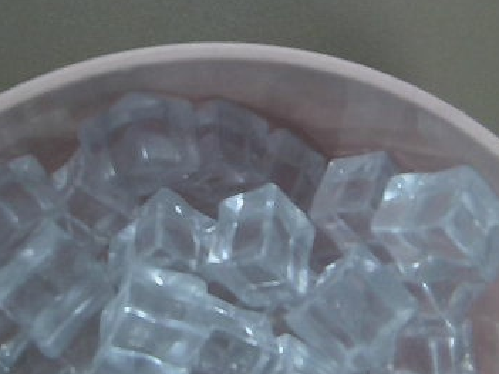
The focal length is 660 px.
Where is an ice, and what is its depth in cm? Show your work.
Location: (265, 236)
Edges: (253, 305), (267, 185)
Apparent size = √((267 - 253)² + (305 - 185)²) = 121 px
Real size ≈ 3.2 cm
Distance from the camera = focal length · real size / apparent size = 660 · 3.2 / 121 = 17.5 cm
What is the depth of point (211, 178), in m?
0.179
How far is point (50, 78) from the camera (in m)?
0.134
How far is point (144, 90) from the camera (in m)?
0.160
